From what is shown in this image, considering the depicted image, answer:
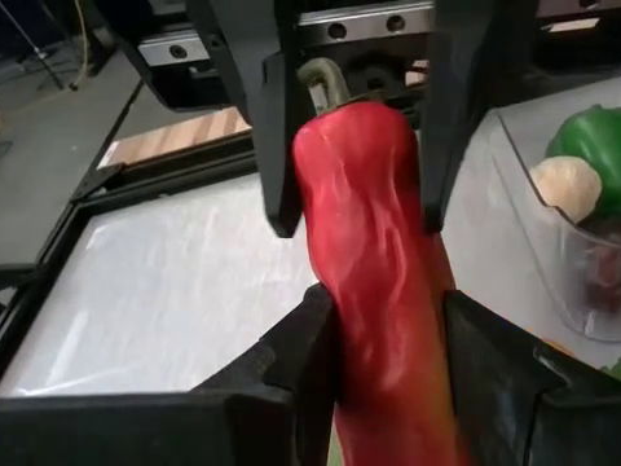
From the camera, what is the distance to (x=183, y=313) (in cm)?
38.2

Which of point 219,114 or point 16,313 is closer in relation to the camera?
point 16,313

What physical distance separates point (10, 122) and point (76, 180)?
1677mm

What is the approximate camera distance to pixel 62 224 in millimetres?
527

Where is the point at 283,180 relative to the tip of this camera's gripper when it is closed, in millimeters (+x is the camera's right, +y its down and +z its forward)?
(-27, -33, 1)

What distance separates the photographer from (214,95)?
0.585 ft

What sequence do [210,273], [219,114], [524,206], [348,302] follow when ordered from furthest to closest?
1. [219,114]
2. [210,273]
3. [524,206]
4. [348,302]

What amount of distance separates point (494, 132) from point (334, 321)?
0.381 metres

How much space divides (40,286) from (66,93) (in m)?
3.932

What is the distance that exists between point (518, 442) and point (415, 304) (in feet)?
0.117

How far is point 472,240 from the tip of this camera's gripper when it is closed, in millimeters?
246

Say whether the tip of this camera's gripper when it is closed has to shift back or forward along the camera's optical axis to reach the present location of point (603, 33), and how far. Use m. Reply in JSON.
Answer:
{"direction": "forward", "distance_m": 0.028}

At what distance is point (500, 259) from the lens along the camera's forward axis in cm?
30.7

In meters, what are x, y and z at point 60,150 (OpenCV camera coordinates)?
(-1.652, -0.545, 2.941)

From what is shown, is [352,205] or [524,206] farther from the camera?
[524,206]

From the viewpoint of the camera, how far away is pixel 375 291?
0.305 ft

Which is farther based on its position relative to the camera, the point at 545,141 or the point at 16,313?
the point at 16,313

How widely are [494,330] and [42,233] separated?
2612mm

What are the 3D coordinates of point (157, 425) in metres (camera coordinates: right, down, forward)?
(-0.013, 0.017, 0.037)

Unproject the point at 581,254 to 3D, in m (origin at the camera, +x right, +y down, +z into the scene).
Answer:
(0.141, 0.011, 0.204)

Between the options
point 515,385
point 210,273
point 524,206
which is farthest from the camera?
point 210,273

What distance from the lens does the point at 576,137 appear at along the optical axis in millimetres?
276

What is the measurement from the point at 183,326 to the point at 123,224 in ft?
0.659

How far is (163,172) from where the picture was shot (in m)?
0.556

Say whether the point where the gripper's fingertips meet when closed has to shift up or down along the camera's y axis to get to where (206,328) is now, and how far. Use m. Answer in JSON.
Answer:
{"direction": "down", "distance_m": 0.060}

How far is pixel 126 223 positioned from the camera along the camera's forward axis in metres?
0.515

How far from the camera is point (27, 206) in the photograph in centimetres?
254.1
